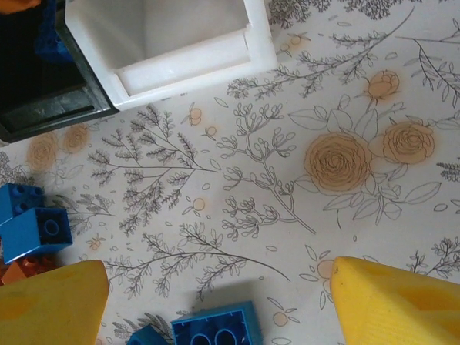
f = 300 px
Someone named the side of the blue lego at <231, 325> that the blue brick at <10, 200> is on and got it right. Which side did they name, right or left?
left
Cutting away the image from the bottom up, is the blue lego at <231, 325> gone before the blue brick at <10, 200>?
yes
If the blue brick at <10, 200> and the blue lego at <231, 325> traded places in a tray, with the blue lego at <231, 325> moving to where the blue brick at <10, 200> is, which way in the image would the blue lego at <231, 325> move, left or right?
left
